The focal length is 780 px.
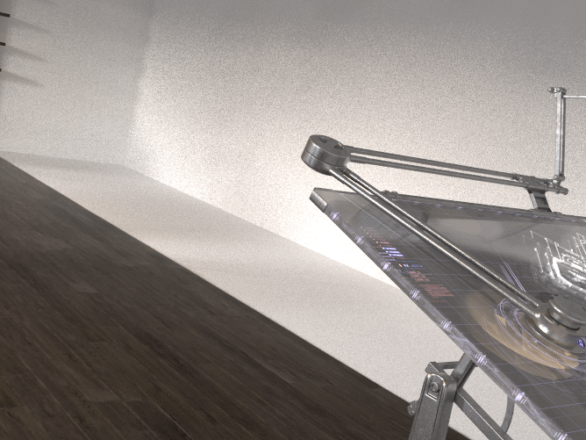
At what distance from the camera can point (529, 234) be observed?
226cm

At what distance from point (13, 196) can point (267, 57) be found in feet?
8.07

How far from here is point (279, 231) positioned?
6.40 metres

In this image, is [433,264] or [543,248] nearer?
[433,264]

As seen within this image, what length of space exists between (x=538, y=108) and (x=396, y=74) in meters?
1.19

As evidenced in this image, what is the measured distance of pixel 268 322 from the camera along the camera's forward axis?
3.89 m

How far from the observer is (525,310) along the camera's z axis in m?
1.70

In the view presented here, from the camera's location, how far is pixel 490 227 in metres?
2.17

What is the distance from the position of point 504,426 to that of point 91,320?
211 cm

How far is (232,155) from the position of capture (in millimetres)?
6989

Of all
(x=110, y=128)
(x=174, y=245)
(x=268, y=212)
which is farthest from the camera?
(x=110, y=128)

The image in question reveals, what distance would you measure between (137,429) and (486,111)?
3.27 m

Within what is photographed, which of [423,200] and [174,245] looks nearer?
[423,200]

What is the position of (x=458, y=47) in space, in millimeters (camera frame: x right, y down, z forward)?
(1074, -1121, 5105)

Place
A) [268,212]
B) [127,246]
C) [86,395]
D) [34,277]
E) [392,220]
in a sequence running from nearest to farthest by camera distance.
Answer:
[392,220] → [86,395] → [34,277] → [127,246] → [268,212]

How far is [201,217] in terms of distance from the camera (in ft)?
21.1

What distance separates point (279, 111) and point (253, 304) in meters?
2.69

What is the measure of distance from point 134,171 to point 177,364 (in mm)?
5483

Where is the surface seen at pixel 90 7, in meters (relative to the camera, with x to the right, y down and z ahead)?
(-2.11, -2.21, 7.92)

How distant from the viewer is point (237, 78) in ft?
23.0

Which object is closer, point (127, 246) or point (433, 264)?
point (433, 264)

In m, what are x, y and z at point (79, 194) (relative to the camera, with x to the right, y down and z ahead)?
(-1.75, -0.21, 6.26)

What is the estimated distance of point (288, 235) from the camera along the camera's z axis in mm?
6311
